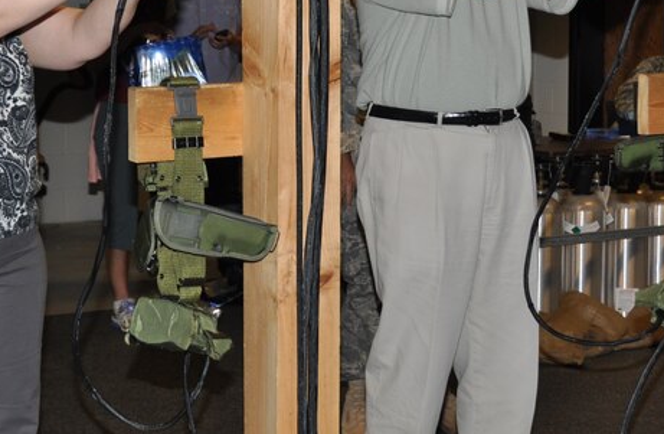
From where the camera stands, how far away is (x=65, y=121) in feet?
28.3

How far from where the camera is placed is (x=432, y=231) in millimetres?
2964

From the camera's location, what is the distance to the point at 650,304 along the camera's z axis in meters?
2.83

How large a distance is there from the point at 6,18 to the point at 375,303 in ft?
7.47

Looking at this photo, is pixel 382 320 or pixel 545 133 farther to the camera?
pixel 545 133

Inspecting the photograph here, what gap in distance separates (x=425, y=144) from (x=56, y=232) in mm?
5746

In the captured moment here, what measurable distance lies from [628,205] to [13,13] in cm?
379

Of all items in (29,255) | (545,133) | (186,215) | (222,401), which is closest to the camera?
(186,215)

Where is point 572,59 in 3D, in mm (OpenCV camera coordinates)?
(1597, -1043, 9295)

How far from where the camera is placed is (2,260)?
2.65 meters

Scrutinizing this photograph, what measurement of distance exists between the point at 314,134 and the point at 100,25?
537mm

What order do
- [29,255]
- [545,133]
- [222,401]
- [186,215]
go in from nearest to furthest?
[186,215] < [29,255] < [222,401] < [545,133]

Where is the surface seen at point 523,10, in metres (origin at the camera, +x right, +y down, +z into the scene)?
(0.42, -0.45, 3.05)

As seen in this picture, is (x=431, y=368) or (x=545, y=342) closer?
(x=431, y=368)

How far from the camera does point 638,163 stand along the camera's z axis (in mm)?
2821

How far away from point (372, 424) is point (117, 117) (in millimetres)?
3052

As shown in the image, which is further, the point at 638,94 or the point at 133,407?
the point at 133,407

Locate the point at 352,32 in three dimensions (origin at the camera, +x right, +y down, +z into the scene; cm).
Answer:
(6, -56, 426)

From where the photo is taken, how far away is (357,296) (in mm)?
4471

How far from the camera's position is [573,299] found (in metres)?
5.55

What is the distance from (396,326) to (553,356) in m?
2.39

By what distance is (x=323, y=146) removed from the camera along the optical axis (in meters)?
2.31

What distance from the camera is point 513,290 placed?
308 cm
